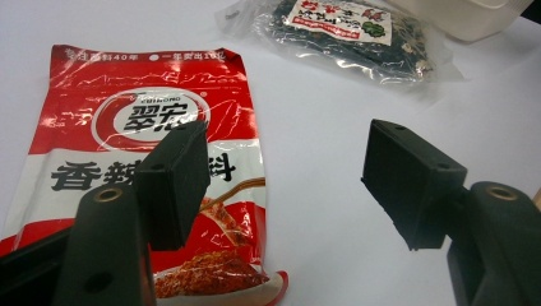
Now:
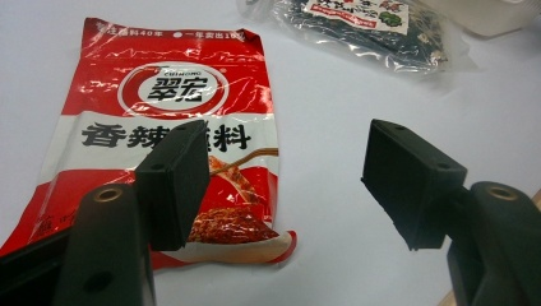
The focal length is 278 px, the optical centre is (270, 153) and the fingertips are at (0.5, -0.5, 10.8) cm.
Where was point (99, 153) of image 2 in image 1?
[71, 199]
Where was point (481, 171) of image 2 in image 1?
[478, 176]
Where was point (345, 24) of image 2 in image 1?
[328, 37]
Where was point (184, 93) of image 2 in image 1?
[163, 122]
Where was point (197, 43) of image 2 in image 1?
[175, 66]
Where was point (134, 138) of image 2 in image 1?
[110, 176]
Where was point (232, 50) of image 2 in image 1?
[213, 71]
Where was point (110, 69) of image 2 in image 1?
[82, 99]
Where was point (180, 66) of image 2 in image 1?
[158, 92]
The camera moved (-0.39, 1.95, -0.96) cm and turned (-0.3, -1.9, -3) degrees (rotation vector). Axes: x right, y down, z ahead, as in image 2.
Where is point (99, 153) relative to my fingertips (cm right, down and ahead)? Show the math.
In image 1: (71, 199)
Lens distortion: small
With the camera's turn undone = (71, 199) rotated by (0.3, 1.9, 3) degrees = (83, 186)
Disparity in y = 186 - 153 = 33 px
Pixels from centre = 186 - 153 = 33 px
Depth = (focal length * move down - pixels from centre * move ahead) / disparity = (278 * 1.95 - 33 * (-0.96)) / 33 = (542.1 - (-31.68)) / 33 = 573.78 / 33 = 17.4 cm
Right of the camera = (x - centre x) * depth / focal length = (99 - 270) * 17.4 / 278 = -10.7 cm
Down from the camera = (y - centre y) * depth / focal length = (153 - 153) * 17.4 / 278 = 0.0 cm
From the fingertips = (right, down, depth) - fingertips = (-10.7, 0.0, 17.4) - (0.5, -0.5, 10.8) = (-11.2, 0.5, 6.6) cm
Would closing now pinch that exact spot? no
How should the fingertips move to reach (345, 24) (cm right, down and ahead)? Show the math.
In image 1: (328, 37)
Lens distortion: small
With the camera's turn undone = (328, 37) rotated by (0.3, 1.9, 3) degrees = (344, 38)
Disparity in y = 38 - 24 = 14 px
Pixels from centre = 38 - 153 = -115 px
Depth = (focal length * move down - pixels from centre * move ahead) / disparity = (278 * 1.95 - (-115) * (-0.96)) / 14 = (542.1 - 110.4) / 14 = 431.7 / 14 = 30.8 cm
Right of the camera = (x - centre x) * depth / focal length = (345 - 270) * 30.8 / 278 = 8.3 cm
Down from the camera = (y - centre y) * depth / focal length = (24 - 153) * 30.8 / 278 = -14.3 cm
From the fingertips = (right, down, depth) - fingertips = (8.3, -14.3, 30.8) - (0.5, -0.5, 10.8) = (7.8, -13.8, 20.0) cm
Would closing now pinch that exact spot? no
